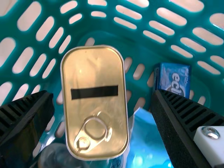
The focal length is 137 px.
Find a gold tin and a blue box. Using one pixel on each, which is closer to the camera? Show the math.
Gold tin: at (96, 73), depth ≈ 12.2 cm
Blue box: at (173, 78), depth ≈ 15.3 cm
Comparison: 12.2 < 15.3
Answer: gold tin
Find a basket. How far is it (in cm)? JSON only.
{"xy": [140, 52], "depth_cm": 17.2}
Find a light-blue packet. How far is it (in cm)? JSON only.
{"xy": [147, 140], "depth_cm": 12.4}
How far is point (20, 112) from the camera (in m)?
0.084
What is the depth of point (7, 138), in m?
0.065
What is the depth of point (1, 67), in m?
0.089
